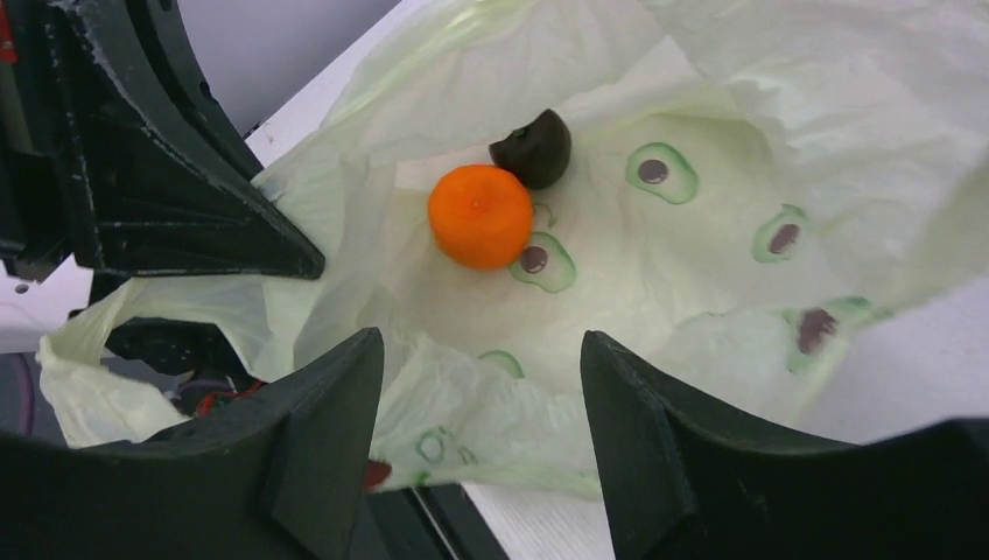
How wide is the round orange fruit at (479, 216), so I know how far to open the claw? Roughly 0.077 meters
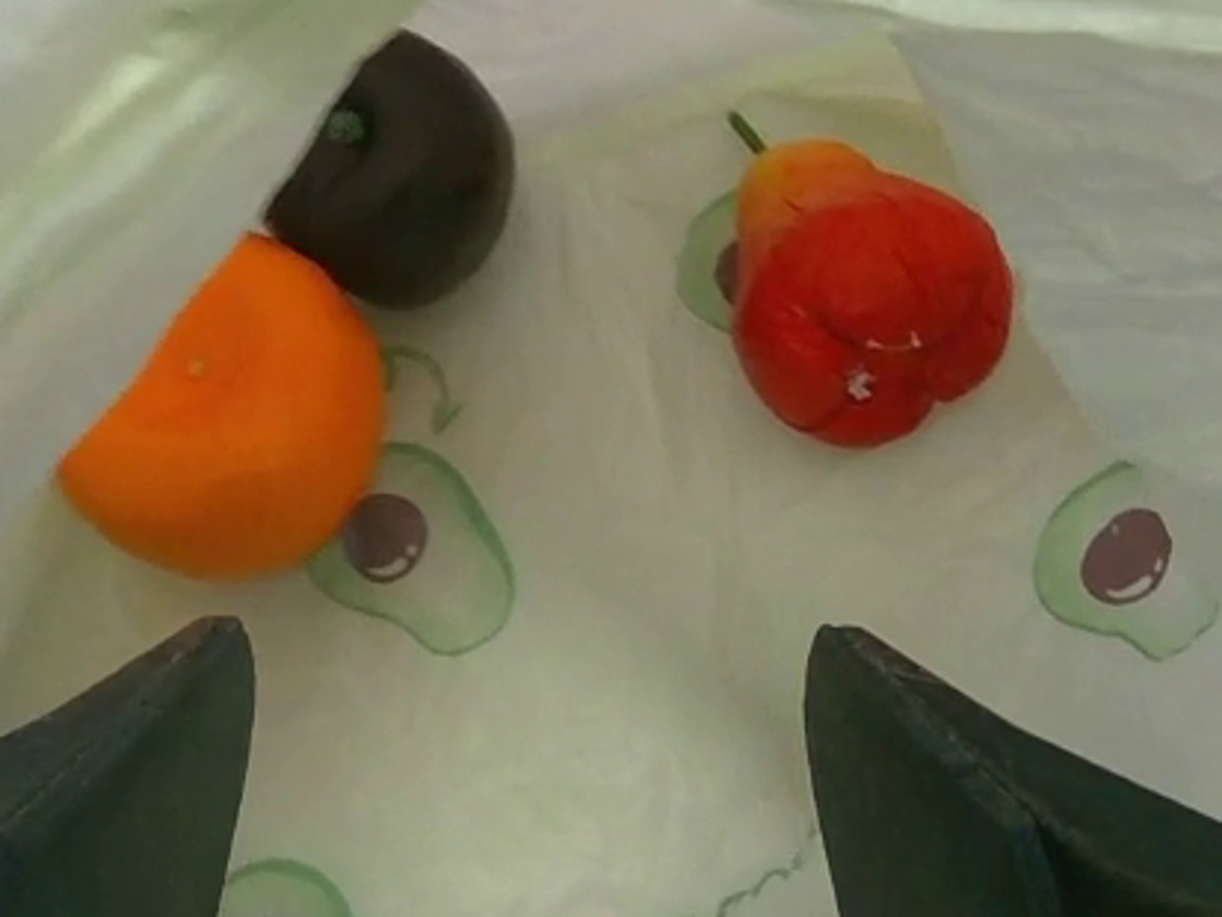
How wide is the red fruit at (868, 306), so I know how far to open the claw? Roughly 0.063 meters
